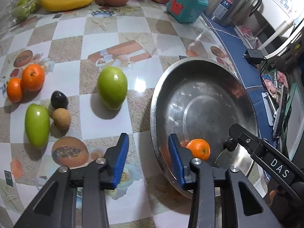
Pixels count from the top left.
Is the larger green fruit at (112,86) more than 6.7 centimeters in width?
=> No.
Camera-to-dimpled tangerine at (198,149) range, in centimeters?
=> Roughly 15.1 centimeters.
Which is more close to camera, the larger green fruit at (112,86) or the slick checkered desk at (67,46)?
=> The larger green fruit.
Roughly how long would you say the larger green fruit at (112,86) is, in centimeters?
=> Roughly 5.4 centimeters.
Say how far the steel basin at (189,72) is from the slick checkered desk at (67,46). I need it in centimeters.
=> Roughly 21.8 centimeters.
